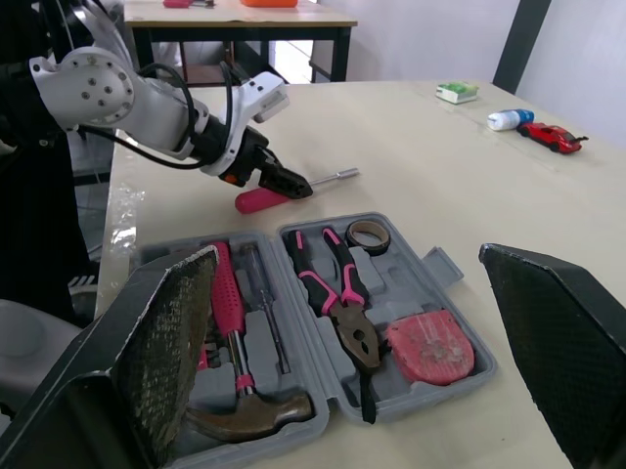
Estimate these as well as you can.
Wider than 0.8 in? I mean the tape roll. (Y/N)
Y

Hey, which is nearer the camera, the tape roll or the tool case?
the tool case

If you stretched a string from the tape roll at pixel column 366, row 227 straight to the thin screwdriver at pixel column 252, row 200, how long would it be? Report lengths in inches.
about 4.9 in

